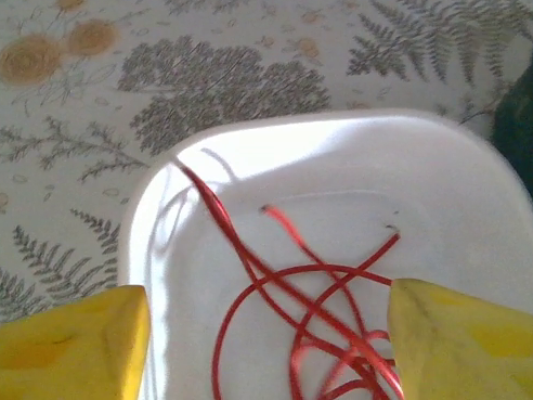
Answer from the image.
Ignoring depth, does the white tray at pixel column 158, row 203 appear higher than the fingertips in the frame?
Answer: Yes.
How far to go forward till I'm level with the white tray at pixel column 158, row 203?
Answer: Approx. 7.6 centimeters.
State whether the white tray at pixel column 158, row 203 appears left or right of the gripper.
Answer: Left.
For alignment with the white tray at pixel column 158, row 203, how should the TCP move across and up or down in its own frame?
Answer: Left 4.4 centimeters, down 2.3 centimeters.
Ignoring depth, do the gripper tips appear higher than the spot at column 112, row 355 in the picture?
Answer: Yes.
